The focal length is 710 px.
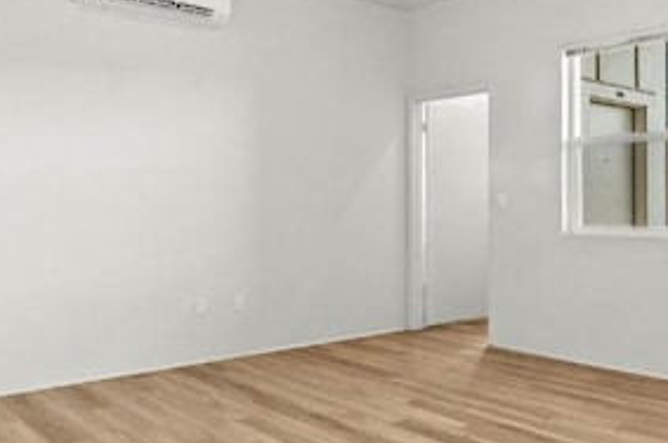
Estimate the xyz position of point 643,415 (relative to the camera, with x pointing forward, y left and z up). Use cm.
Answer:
(373, -170, -107)

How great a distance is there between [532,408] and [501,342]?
172cm

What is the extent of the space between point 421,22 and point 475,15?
2.34 ft

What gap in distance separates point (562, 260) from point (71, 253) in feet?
11.1

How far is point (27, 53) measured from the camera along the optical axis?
4.80 meters

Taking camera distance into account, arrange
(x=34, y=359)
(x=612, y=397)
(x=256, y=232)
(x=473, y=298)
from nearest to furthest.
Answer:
(x=612, y=397) < (x=34, y=359) < (x=256, y=232) < (x=473, y=298)

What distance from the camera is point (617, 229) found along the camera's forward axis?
192 inches

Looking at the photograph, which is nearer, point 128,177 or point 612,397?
point 612,397

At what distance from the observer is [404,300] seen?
6.64 meters

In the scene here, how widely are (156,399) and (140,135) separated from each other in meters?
1.83

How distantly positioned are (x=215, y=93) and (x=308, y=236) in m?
1.38

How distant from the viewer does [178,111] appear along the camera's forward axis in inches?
212

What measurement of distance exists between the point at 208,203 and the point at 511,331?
2544 millimetres

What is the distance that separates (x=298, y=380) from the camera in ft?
15.9

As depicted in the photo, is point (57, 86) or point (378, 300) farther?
point (378, 300)

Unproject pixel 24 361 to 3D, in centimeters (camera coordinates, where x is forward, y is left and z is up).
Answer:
(482, 188, -87)

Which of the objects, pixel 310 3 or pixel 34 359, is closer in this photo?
pixel 34 359

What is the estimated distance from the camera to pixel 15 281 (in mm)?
4785

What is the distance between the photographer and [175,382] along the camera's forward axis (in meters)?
4.94

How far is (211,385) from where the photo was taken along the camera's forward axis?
4832mm

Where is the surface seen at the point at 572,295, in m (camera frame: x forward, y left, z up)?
(5.08, -1.77, -0.55)

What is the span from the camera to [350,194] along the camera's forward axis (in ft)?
20.6

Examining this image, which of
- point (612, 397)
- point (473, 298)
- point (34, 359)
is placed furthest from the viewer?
point (473, 298)
